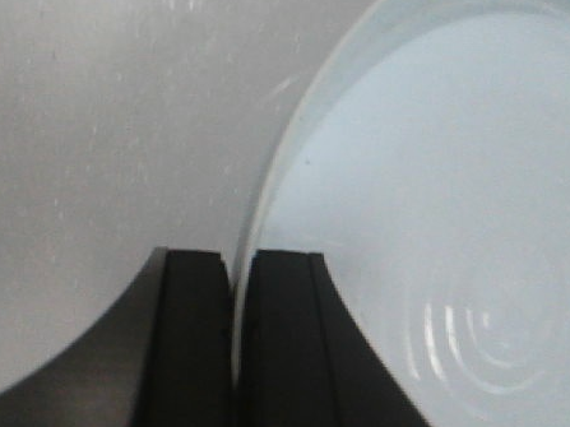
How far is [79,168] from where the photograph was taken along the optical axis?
0.171 metres

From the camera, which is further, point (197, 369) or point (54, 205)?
point (54, 205)

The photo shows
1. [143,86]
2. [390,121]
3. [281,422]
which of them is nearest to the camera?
[281,422]

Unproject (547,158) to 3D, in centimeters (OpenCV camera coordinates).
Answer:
(7.0, -1.5, 17.3)

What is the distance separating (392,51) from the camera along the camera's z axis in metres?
0.151

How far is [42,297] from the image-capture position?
170 millimetres

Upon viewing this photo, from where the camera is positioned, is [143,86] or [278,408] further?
[143,86]

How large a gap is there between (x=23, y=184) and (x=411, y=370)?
113 millimetres

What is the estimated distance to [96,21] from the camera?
17.0cm

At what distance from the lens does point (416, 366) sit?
0.165 meters

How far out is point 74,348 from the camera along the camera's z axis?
8.2 centimetres

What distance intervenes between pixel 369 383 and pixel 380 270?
0.244ft

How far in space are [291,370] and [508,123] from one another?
0.109 m

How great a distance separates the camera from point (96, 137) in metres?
0.172

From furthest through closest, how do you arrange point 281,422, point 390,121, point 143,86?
point 143,86 > point 390,121 > point 281,422

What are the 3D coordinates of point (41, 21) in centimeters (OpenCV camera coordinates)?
(-6.8, -5.4, 16.7)

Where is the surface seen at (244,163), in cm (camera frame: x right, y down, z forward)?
(-1.2, -1.4, 18.0)

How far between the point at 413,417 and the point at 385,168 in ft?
0.276

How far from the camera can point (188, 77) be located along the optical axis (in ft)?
0.579

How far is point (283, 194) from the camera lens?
0.476 ft

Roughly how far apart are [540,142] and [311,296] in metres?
0.098

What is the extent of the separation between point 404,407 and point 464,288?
0.304 ft

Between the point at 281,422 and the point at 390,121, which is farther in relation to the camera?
the point at 390,121
